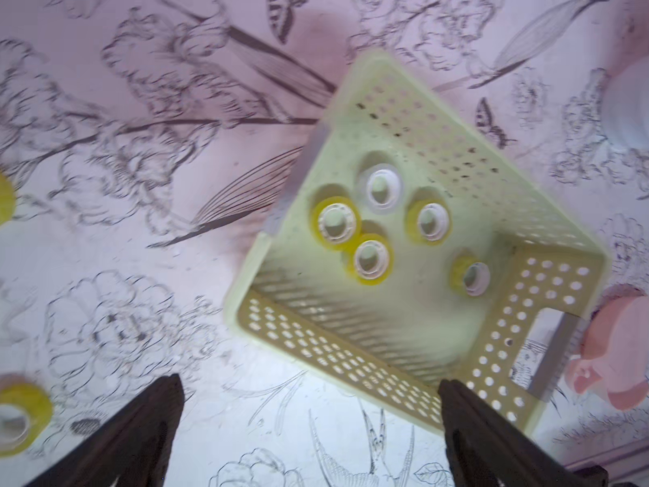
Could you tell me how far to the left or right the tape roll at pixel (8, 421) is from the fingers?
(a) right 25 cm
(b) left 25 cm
b
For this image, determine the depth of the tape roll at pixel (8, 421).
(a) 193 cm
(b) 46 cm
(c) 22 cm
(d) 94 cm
c
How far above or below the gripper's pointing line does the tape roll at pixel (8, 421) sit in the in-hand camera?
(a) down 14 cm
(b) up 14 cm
a
